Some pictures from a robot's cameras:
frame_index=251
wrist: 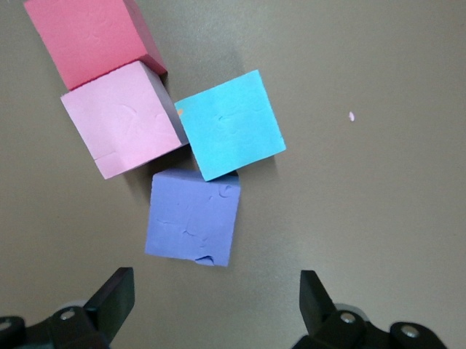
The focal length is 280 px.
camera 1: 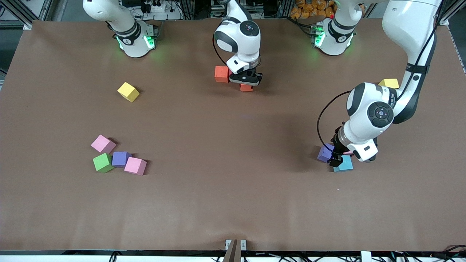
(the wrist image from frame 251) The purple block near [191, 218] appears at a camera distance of 20.4 cm.
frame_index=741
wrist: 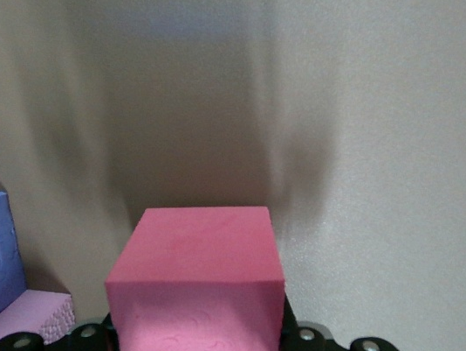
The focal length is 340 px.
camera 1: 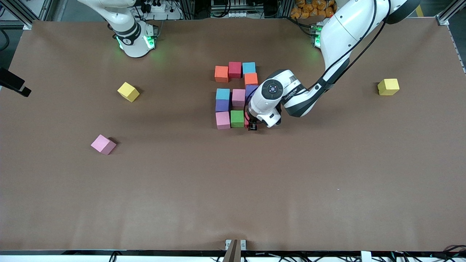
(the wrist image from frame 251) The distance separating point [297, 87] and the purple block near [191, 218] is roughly 14.5 cm.
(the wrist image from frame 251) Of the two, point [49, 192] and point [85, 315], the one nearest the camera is point [85, 315].
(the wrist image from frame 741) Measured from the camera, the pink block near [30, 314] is 17.7 cm away.
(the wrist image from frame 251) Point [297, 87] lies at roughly 24.8 cm from the camera.
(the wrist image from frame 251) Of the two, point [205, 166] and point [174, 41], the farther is point [174, 41].
